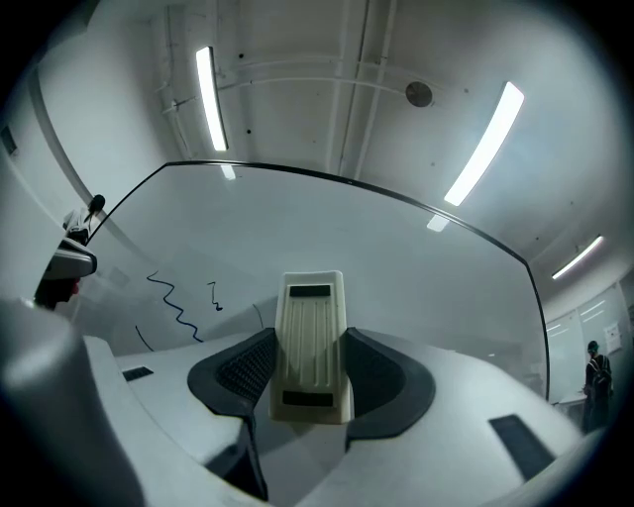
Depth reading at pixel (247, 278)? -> About 14.9 cm
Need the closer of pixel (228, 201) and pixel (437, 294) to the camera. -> Pixel (437, 294)
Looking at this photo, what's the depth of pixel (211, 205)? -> About 21.4 cm
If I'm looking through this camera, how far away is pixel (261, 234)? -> About 18.4 cm
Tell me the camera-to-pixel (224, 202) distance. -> About 21.8 cm
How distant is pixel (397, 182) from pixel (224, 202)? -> About 228.9 cm
